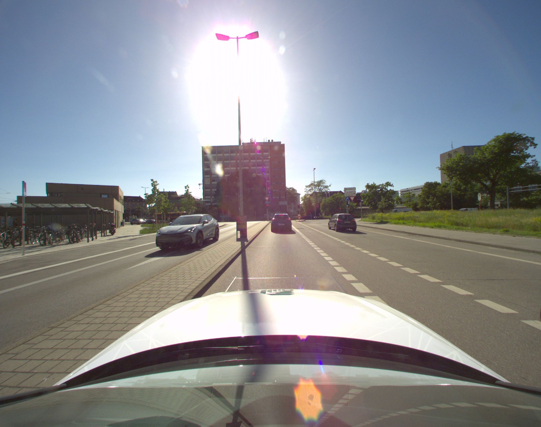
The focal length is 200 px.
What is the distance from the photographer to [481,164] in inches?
1096

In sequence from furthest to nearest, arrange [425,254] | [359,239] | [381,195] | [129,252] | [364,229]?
1. [381,195]
2. [364,229]
3. [359,239]
4. [129,252]
5. [425,254]

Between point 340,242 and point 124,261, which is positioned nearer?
point 124,261

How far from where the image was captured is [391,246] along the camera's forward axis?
9.34 meters

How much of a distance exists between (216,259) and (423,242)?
1037 centimetres

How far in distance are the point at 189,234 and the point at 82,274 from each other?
395 cm

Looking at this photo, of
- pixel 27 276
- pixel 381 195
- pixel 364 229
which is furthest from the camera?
pixel 381 195

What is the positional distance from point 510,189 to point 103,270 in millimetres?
97379

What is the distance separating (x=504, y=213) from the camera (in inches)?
737

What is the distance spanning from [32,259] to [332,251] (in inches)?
474

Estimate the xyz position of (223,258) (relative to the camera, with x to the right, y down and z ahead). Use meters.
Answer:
(-1.59, 1.44, 6.33)

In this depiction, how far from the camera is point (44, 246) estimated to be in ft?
39.9

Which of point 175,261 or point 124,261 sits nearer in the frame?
point 175,261

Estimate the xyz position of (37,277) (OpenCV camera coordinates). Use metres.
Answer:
(-6.48, 1.76, 5.54)

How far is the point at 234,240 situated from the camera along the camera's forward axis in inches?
417

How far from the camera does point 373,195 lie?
70.7 metres

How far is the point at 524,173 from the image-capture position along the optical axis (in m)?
64.6

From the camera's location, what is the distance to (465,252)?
25.6ft

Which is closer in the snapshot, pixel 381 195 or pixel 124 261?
pixel 124 261

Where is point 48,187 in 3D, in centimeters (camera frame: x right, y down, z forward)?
(-3605, -385, 3232)

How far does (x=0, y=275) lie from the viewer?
5.92 meters

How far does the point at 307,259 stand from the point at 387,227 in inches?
586

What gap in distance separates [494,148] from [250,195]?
62.1m
